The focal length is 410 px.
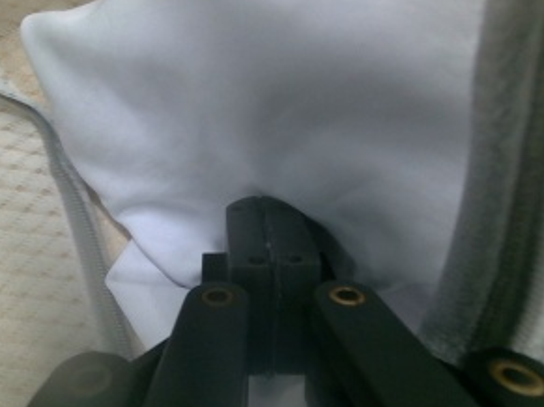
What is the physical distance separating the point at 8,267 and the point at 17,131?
0.137 feet

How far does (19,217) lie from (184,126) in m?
0.057

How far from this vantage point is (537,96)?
0.074 m

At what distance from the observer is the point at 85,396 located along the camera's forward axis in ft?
0.163

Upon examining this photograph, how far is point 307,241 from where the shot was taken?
87 millimetres

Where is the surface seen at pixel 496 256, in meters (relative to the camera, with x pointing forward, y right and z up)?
(0.081, 0.042, -0.010)

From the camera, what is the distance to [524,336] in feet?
0.273

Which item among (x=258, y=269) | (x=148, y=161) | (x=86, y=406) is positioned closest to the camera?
(x=86, y=406)

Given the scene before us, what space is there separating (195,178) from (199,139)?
0.036 feet

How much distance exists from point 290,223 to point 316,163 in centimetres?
1.5

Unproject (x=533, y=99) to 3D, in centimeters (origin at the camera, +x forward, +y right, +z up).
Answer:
(7.4, 4.4, 1.8)

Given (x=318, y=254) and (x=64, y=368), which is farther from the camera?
(x=318, y=254)

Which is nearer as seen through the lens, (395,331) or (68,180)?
(395,331)

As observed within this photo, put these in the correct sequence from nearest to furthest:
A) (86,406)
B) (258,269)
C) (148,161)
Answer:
(86,406) < (258,269) < (148,161)

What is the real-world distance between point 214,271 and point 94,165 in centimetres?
4.1

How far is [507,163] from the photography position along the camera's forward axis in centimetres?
7.8

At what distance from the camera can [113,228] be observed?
102 mm

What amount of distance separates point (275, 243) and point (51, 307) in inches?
2.57

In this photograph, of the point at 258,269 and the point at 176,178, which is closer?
the point at 258,269

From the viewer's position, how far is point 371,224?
0.094 metres

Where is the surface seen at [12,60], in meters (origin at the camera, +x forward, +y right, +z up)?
(0.120, -0.082, 0.046)

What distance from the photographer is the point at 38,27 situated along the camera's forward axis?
11.1 cm

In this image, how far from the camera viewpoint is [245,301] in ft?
0.230
